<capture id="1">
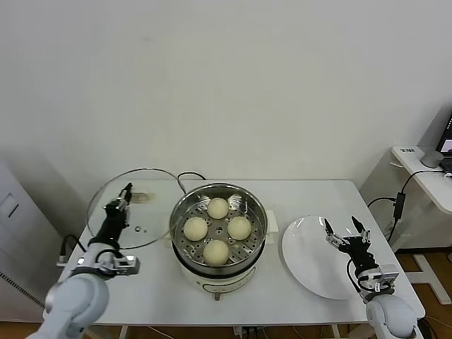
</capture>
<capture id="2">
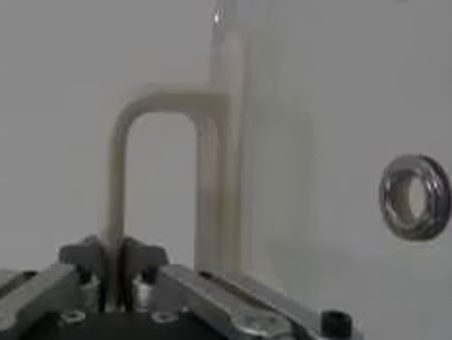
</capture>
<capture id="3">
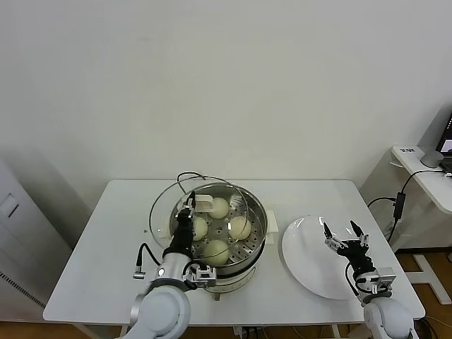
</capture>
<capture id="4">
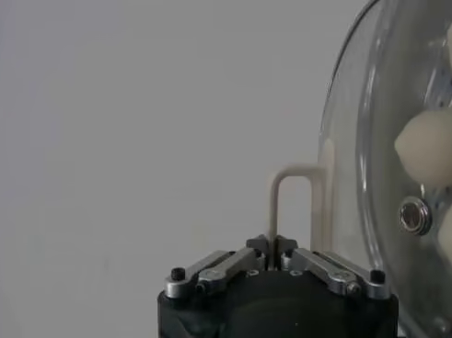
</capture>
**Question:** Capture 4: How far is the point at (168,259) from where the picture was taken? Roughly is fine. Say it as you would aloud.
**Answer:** Twenty-two inches.

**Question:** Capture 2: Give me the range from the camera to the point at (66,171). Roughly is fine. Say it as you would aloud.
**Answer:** Twenty inches.

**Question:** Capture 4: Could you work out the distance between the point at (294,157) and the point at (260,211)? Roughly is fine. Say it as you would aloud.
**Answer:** Five inches.

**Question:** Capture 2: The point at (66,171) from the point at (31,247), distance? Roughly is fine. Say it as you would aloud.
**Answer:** Three inches.

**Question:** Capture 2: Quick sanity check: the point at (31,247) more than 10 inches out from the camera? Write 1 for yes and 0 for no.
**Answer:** 1

